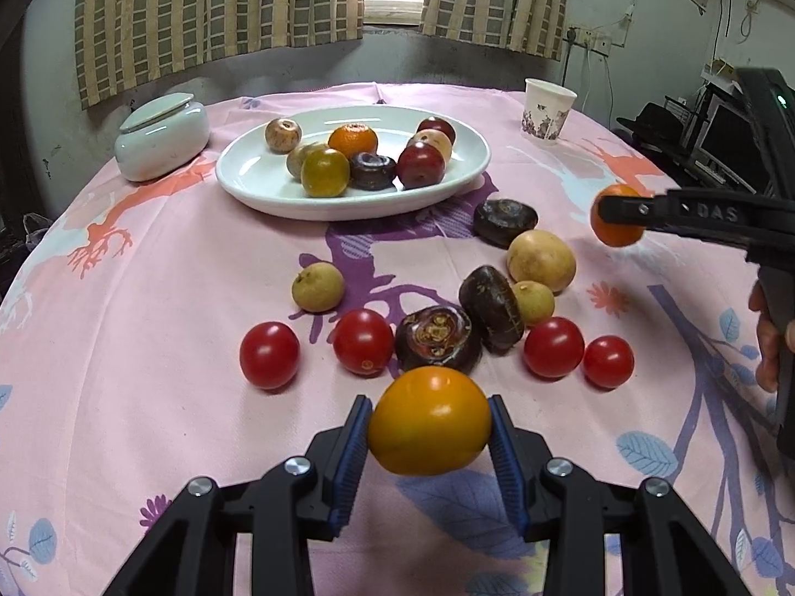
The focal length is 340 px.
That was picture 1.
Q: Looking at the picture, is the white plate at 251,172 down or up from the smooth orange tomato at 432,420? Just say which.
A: Up.
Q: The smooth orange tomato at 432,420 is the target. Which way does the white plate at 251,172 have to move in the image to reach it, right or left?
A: Right.
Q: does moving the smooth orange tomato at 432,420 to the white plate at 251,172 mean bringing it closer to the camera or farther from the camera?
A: Farther.
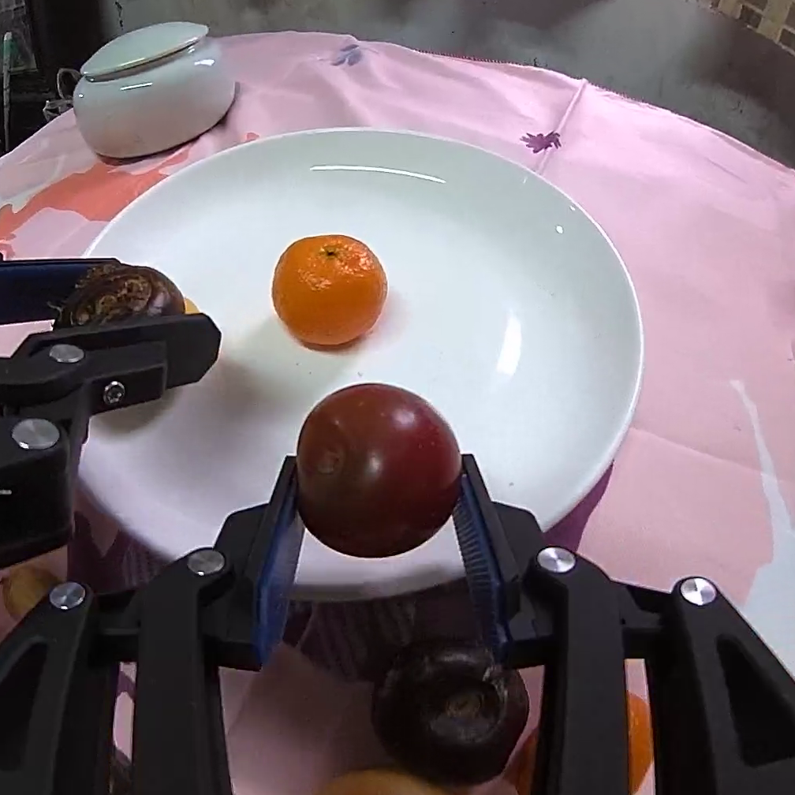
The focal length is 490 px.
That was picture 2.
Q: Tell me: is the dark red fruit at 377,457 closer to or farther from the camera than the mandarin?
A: Closer.
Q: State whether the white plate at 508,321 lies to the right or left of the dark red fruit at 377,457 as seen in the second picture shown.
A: Right.
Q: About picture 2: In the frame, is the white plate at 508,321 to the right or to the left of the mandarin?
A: Right.
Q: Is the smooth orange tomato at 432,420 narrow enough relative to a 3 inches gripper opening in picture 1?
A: Yes.
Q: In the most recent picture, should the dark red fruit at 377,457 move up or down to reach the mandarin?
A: Up.
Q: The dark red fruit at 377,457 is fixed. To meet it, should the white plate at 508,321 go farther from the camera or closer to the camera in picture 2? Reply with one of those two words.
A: Closer.
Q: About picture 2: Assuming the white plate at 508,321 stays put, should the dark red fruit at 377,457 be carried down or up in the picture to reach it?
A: Up.
